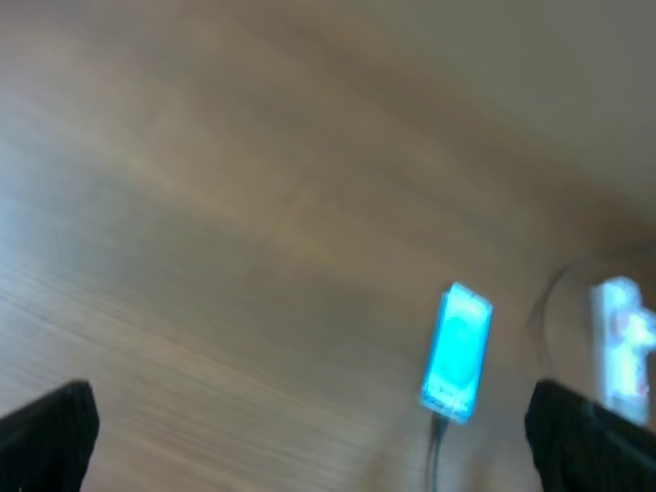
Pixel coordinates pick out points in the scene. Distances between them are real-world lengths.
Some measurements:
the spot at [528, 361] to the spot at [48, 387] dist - 0.536 m
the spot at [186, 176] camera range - 0.446 m
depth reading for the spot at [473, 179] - 0.641 m
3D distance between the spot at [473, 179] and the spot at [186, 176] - 0.402 m
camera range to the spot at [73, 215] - 0.387 m
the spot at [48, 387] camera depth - 0.340 m
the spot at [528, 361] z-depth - 0.578 m
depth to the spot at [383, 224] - 0.540 m
